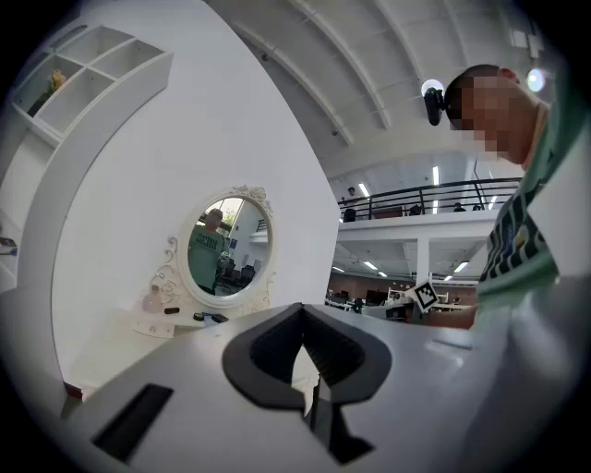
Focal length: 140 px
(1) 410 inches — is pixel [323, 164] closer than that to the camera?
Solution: Yep
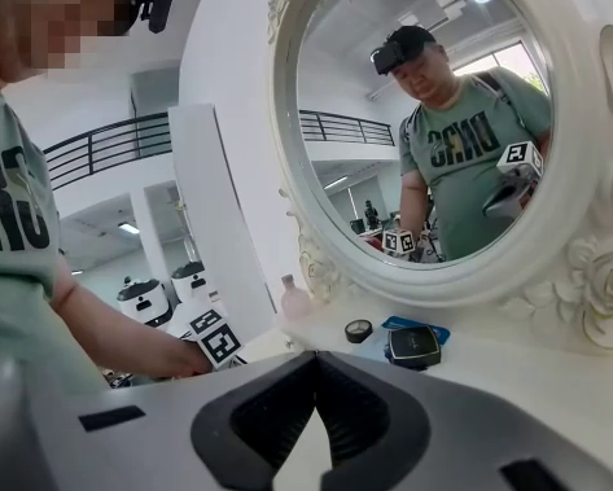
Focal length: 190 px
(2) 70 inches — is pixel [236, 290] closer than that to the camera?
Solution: Yep
